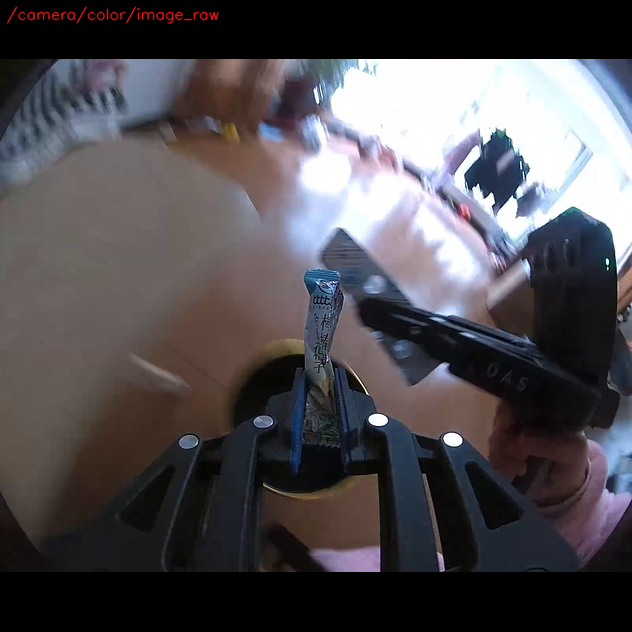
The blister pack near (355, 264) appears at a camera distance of 0.16 m.
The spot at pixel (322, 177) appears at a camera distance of 1.48 m.
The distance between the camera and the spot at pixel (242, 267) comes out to 0.79 m.
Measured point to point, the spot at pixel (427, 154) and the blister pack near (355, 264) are 2.94 m apart.
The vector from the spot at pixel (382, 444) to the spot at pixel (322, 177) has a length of 1.72 m.
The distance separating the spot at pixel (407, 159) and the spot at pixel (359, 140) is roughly 0.62 m.
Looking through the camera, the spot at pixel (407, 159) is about 2.32 m away.
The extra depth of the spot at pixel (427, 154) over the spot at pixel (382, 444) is 2.05 m.
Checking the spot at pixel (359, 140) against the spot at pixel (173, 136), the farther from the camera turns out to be the spot at pixel (359, 140).
